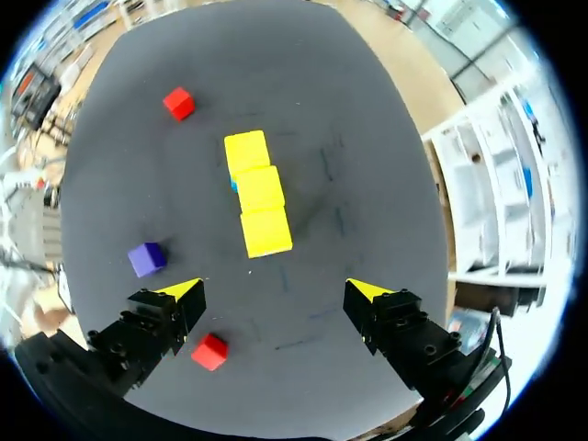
Input: which is deeper the spot at [222, 258] or the spot at [309, 83]
Output: the spot at [309, 83]
Input: How far away does the spot at [180, 95] sit from the point where this was shot, in cm?
Output: 19.4 cm
Input: So how far away from us is the spot at [238, 243] in this picture, in cm?
Output: 21.1 cm
Input: If I drew a straight line from the spot at [309, 83] to the spot at [238, 243], how long would it be, in cm?
Output: 25.7 cm
Input: How distant is the spot at [151, 197] from the spot at [222, 258], in cm?
Output: 12.1 cm
Input: how far away is the spot at [279, 306] from the spot at [180, 95]
(in cm)
Output: 29.4 cm
Input: Say which is more distant from the camera: the spot at [151, 197] or the spot at [250, 242].
Output: the spot at [151, 197]
